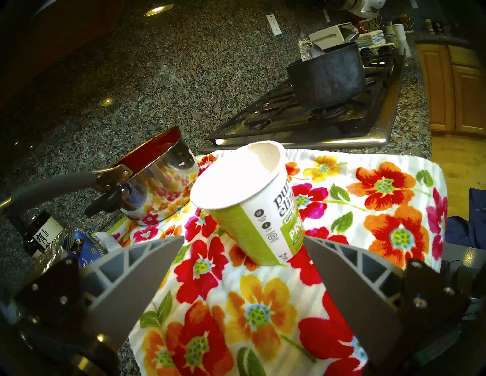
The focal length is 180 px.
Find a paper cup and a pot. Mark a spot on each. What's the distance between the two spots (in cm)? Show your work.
Paper cup: at (270, 222), depth ≈ 13.6 cm
Pot: at (324, 81), depth ≈ 30.4 cm
Gap across the image ≈ 24.9 cm
Depth gap = 30.4 - 13.6 = 16.8 cm
Total distance = sqrt(gap across the image^2 + depth gap^2) = sqrt(24.9^2 + 16.8^2) = 30.0 cm
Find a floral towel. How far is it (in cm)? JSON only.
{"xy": [223, 313], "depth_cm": 15.1}
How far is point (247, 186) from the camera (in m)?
0.18
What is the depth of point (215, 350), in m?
0.13
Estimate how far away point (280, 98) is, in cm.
62.3
